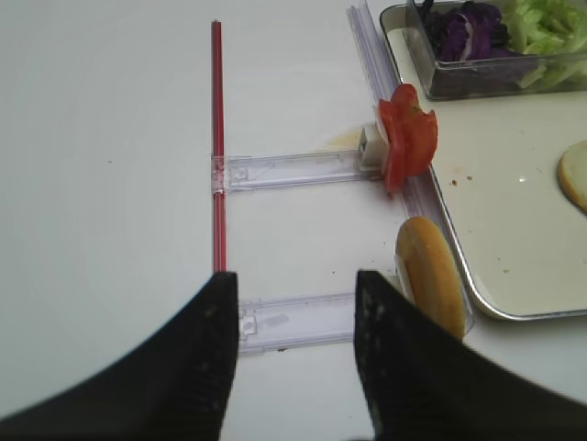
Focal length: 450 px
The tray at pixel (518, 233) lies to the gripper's right.
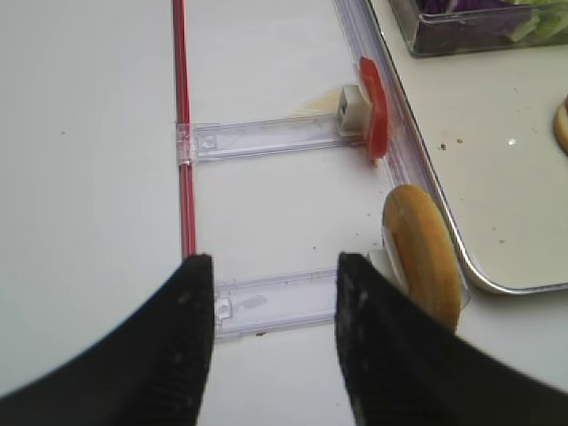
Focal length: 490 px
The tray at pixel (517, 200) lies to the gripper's right.
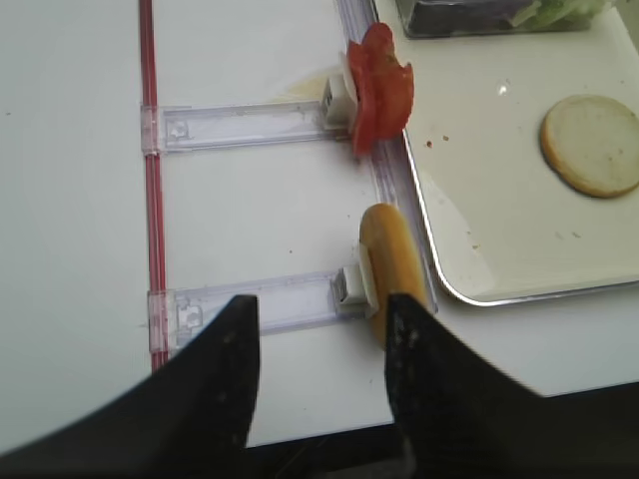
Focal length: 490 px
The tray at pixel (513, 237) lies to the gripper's right.
